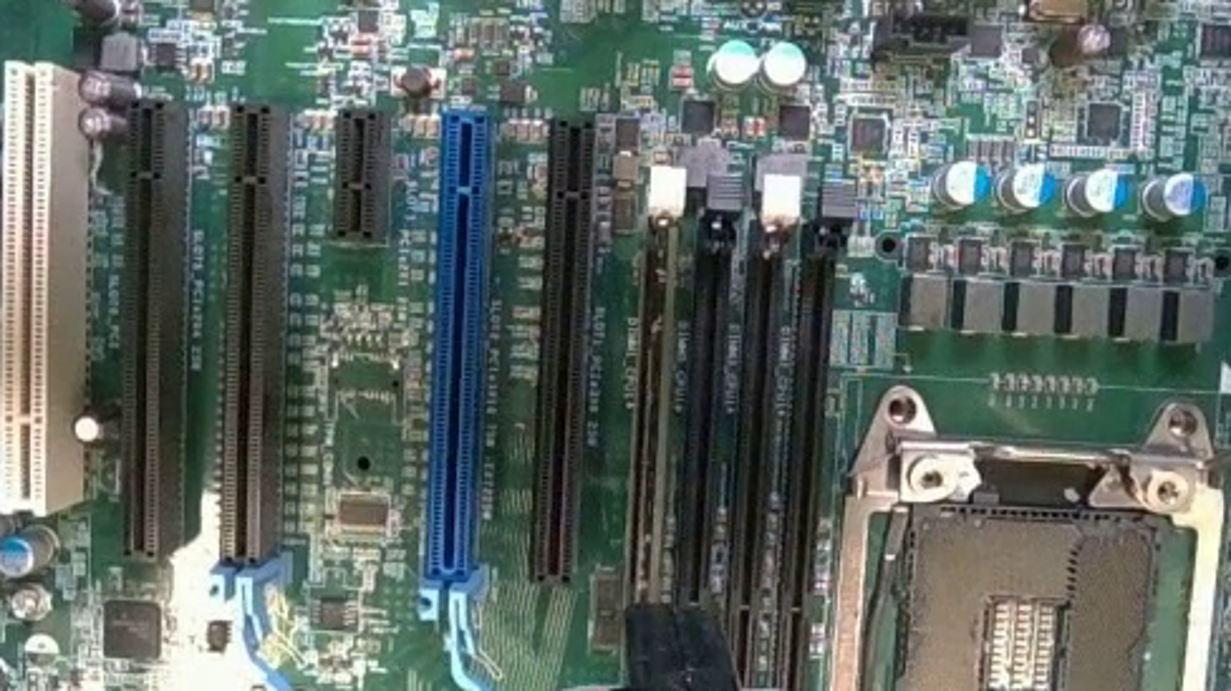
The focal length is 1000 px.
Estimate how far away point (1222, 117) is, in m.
0.192
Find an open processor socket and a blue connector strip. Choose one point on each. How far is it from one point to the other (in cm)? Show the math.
Open processor socket: pixel (1032, 598), depth ~ 19.8 cm
Blue connector strip: pixel (460, 351), depth ~ 19.1 cm
Gap across the image ~ 12.4 cm
Depth gap = 19.8 - 19.1 = 0.7 cm
Distance = sqrt(gap across the image**2 + depth gap**2) = sqrt(12.4**2 + 0.7**2) = 12.4 cm
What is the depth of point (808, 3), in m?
0.192
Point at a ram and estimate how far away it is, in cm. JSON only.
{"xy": [657, 404], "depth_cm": 19.6}
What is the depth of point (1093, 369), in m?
0.196
